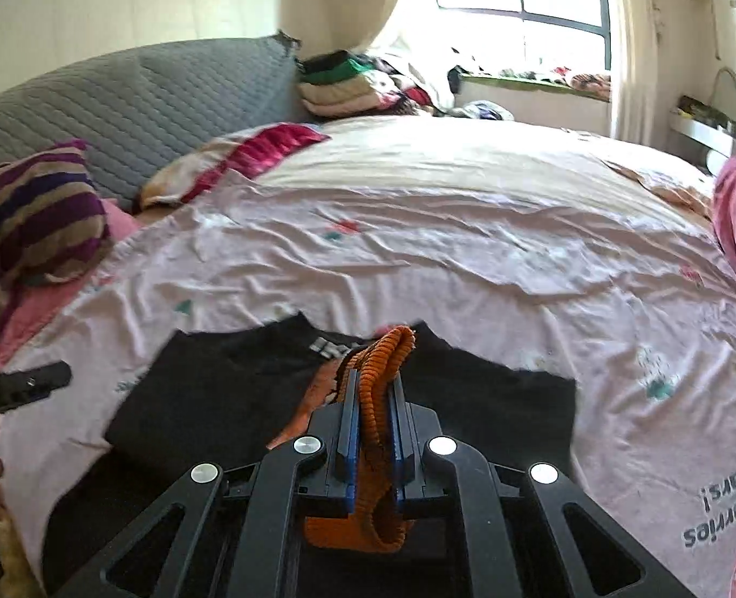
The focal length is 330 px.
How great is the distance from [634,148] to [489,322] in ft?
4.851

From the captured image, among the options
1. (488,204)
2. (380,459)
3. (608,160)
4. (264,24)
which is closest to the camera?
(380,459)

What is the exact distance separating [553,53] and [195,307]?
3.483 metres

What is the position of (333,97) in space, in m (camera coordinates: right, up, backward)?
(-0.196, 1.130, -1.606)

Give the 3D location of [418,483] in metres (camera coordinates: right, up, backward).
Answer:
(0.011, -0.040, -0.063)

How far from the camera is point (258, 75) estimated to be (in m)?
1.274

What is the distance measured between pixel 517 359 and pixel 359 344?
0.153 metres

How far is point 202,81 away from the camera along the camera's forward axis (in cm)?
99.6

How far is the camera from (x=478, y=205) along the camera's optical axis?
531 millimetres

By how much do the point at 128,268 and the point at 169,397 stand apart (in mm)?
406

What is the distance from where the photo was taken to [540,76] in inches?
77.72

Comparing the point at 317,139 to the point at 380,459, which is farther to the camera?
the point at 317,139

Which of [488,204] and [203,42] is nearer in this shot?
[488,204]

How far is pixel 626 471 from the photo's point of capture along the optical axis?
0.170 m

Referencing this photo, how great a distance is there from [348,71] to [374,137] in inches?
30.66

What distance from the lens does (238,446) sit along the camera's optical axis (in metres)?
0.221

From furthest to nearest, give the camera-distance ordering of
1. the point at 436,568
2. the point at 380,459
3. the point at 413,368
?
1. the point at 413,368
2. the point at 436,568
3. the point at 380,459

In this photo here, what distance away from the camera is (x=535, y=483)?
0.177 feet

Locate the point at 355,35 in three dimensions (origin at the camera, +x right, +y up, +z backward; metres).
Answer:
(-0.115, 2.173, -2.100)

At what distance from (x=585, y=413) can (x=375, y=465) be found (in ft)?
0.747

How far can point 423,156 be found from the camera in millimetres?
862

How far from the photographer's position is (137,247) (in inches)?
22.42

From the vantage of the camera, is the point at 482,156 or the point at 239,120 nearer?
the point at 482,156
